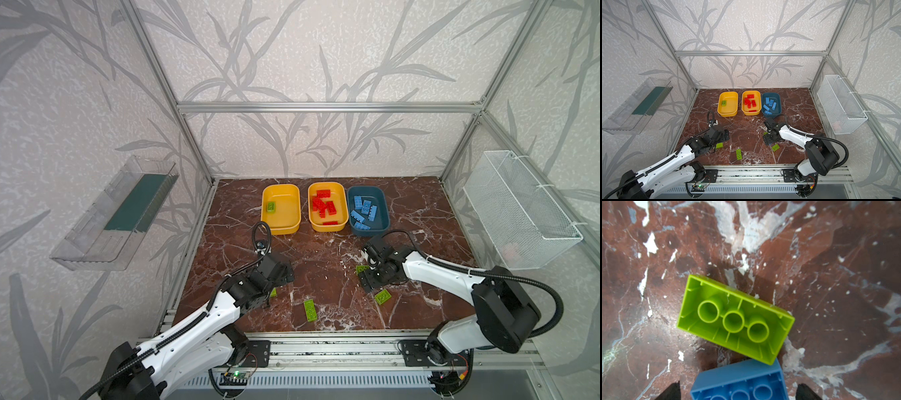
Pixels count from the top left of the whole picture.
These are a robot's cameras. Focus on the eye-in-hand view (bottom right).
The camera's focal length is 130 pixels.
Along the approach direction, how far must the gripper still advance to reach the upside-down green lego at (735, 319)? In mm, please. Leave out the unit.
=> 13
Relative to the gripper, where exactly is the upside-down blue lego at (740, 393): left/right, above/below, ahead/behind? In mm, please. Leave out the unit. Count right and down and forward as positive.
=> [+4, +6, +1]
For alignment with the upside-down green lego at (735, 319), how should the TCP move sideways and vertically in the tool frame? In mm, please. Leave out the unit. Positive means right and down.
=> [+1, -46]
